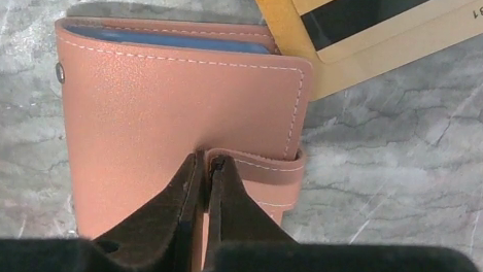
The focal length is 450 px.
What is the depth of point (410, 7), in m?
0.129
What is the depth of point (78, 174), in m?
0.160
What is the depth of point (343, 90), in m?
0.150
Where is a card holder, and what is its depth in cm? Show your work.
Pixel: (160, 102)
Opposite edges: (65, 128), (305, 110)
Size in pixels = sqrt((305 - 65)^2 + (128 - 110)^2) = 241 px
True size ≈ 8.1 cm
Depth = focal length * true size / size in pixels = 450 * 8.1 / 241 = 15.1 cm
